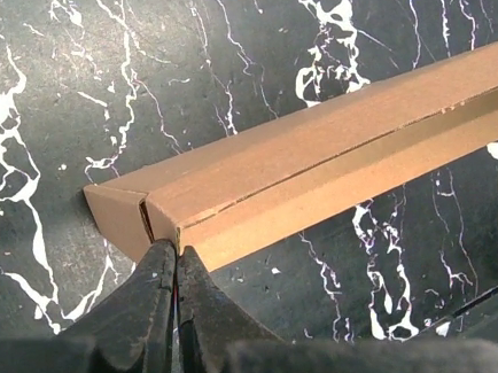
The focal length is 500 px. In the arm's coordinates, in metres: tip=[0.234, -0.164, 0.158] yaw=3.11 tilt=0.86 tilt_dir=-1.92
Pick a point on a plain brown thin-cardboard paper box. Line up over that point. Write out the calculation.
Plain brown thin-cardboard paper box: pixel (233, 195)
Where the gripper would land: (91, 203)
Gap right in the picture ≈ 0.014 m
Gap up in the picture ≈ 0.016 m
Picture right, in the arm's axes = (cos(yaw), sin(yaw)) = (cos(3.11), sin(3.11)) = (-1.000, 0.032)
Picture up, in the arm's axes = (-sin(yaw), cos(yaw)) = (-0.032, -1.000)
Move = gap right · picture right + gap up · picture up = 0.014 · (-1.000, 0.032) + 0.016 · (-0.032, -1.000) = (-0.015, -0.016) m
New position = tip + move = (0.234, -0.164) + (-0.015, -0.016) = (0.219, -0.180) m
Length of the move = √((-0.015)² + (-0.016)²) = 0.022 m
Already lined up (within 0.02 m)? 0.022 ≥ 0.02, so no
